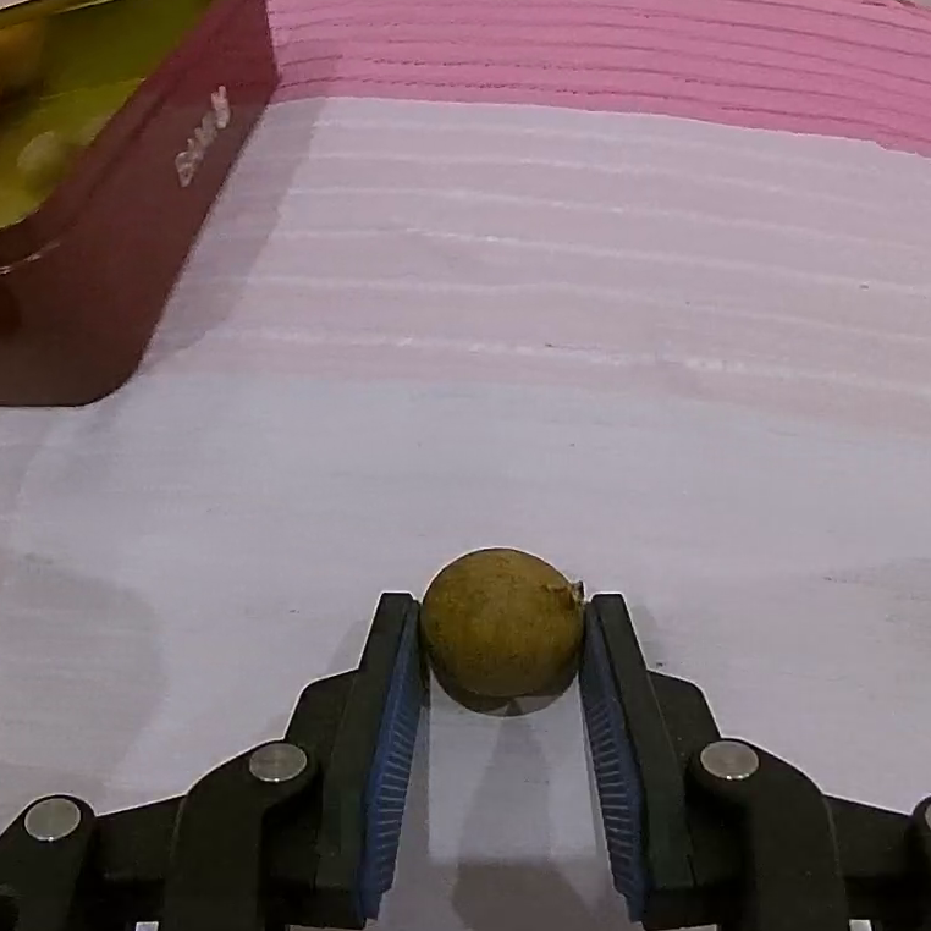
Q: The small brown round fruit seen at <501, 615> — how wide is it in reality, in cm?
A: 2.5
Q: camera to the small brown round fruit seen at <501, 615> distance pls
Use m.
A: 0.110
